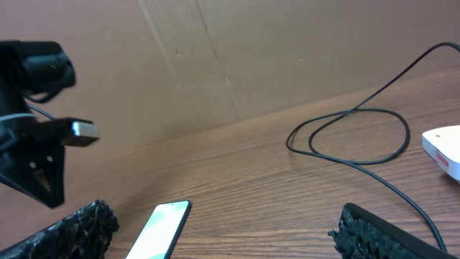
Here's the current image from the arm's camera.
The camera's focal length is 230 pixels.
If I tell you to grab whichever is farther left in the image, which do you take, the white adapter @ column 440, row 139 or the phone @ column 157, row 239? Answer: the phone
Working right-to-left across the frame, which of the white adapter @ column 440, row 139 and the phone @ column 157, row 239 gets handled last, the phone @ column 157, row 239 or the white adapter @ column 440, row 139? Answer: the phone
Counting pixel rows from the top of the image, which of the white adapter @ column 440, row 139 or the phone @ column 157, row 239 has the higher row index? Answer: the phone
